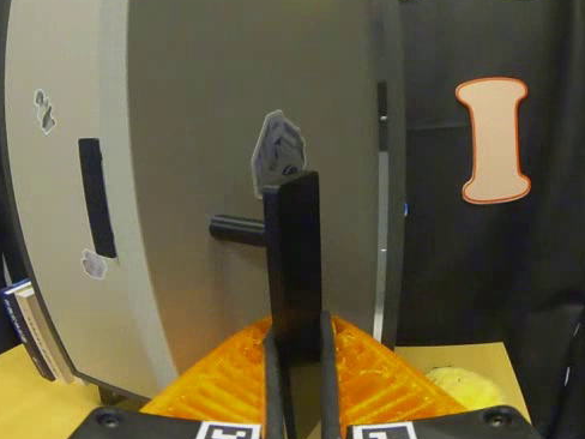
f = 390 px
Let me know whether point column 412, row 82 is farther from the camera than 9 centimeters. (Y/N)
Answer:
Y
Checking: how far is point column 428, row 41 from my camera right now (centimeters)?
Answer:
17.9
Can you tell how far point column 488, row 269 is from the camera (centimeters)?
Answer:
20.4
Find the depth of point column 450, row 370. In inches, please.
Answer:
5.5
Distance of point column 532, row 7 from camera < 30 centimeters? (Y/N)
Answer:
Y
